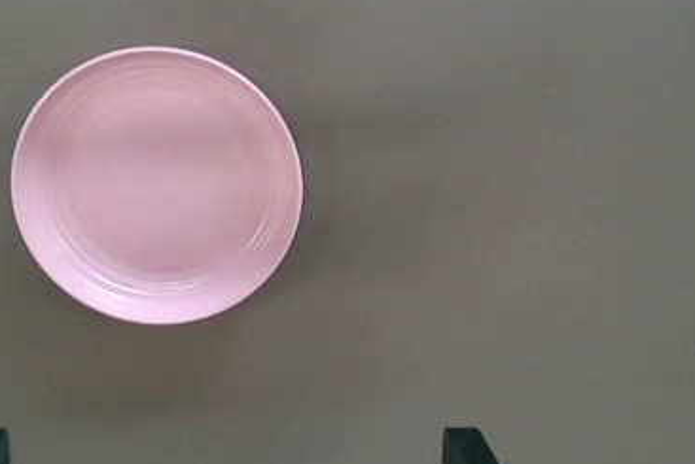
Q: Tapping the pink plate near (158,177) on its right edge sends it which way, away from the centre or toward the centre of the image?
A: away from the centre
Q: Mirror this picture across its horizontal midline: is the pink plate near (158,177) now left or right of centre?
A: left
